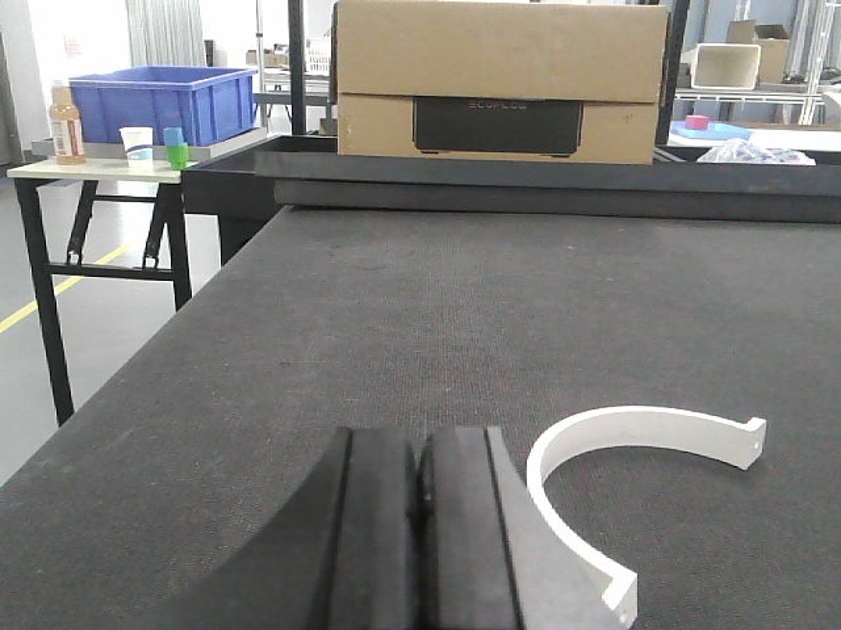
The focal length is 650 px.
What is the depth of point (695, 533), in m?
0.334
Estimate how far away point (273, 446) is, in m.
0.399
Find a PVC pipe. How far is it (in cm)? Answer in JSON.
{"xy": [631, 420], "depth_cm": 40.2}
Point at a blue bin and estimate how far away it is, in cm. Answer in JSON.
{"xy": [159, 104], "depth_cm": 144.7}
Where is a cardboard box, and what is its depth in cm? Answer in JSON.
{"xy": [500, 59], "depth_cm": 90.2}
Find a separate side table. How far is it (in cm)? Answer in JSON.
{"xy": [79, 169], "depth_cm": 136.8}
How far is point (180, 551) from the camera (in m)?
0.318
